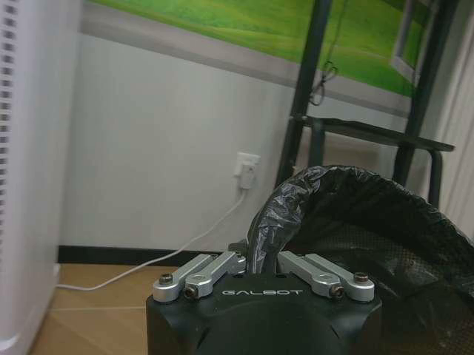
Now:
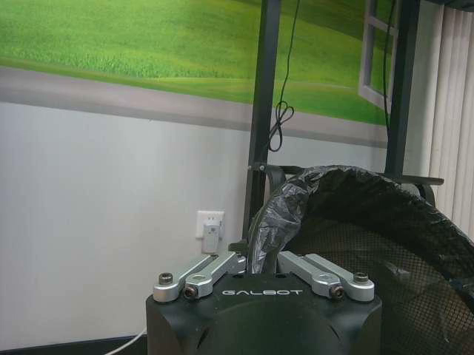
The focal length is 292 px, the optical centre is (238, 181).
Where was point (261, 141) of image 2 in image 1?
[303, 97]
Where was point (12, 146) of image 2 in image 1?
[91, 76]
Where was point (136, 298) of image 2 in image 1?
[180, 220]
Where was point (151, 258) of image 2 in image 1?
[195, 188]
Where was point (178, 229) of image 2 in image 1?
[220, 166]
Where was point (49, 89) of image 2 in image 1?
[125, 27]
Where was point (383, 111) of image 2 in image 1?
[410, 83]
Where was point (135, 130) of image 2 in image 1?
[193, 74]
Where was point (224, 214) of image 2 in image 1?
[260, 159]
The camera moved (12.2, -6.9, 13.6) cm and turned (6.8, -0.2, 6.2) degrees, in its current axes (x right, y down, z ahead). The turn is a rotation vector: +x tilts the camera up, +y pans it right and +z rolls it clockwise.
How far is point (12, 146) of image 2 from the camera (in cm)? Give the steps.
Same point in image 1: (91, 76)
Lens distortion: small
Corrected for the turn = (91, 76) rotated by (-6.8, 0.2, -6.2) degrees = (89, 129)
Parallax in x = 89 − 12 = 77 px
Pixels from centre = 89 − 238 = -149 px
Depth = (focal length × move right − pixels from centre × move ahead) / parallax = (292 × 12.2 − (-149) × 13.6) / 77 = (3562.4 − (-2026.4)) / 77 = 5588.8 / 77 = 72.6 cm
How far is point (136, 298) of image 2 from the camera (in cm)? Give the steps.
Same point in image 1: (180, 220)
Lens distortion: small
Corrected for the turn = (180, 220) rotated by (-6.8, 0.2, -6.2) degrees = (186, 262)
Parallax in x = 186 − 136 = 50 px
Pixels from centre = 186 − 238 = -52 px
Depth = (focal length × move right − pixels from centre × move ahead) / parallax = (292 × 12.2 − (-52) × 13.6) / 50 = (3562.4 − (-707.2)) / 50 = 4269.6 / 50 = 85.4 cm
